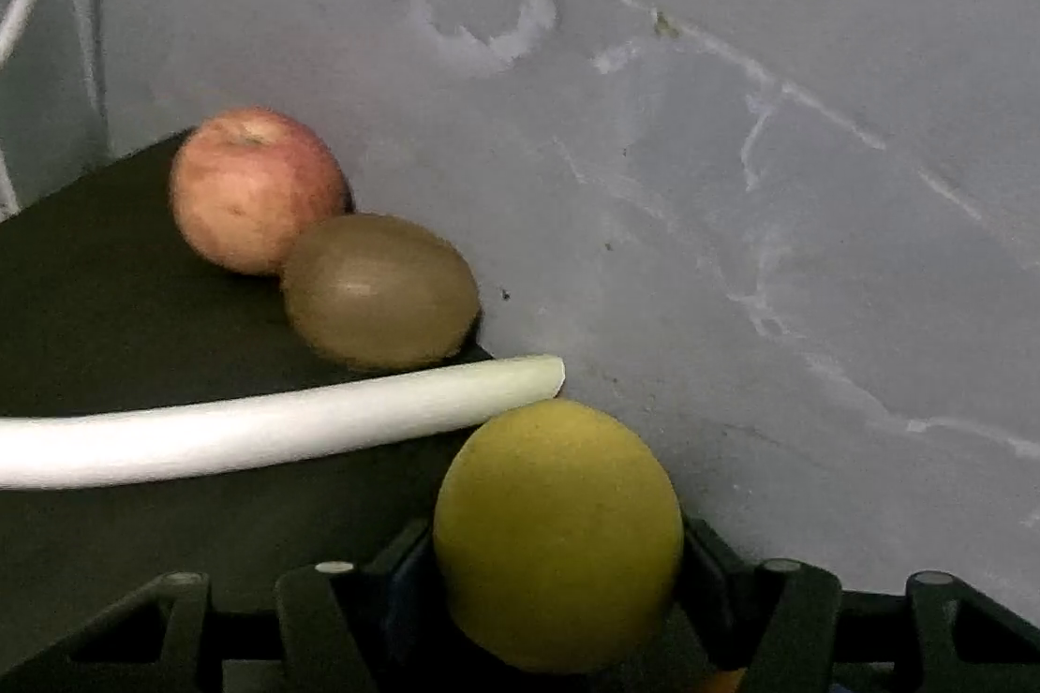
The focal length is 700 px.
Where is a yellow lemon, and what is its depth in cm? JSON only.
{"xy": [557, 533], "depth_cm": 12.4}
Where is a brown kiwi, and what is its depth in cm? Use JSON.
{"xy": [379, 293], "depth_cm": 20.6}
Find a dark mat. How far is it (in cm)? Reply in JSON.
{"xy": [37, 301], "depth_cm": 21.7}
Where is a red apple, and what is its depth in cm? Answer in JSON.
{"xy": [255, 190], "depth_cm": 21.5}
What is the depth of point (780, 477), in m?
0.202
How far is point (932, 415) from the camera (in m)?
0.157
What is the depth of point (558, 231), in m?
0.205
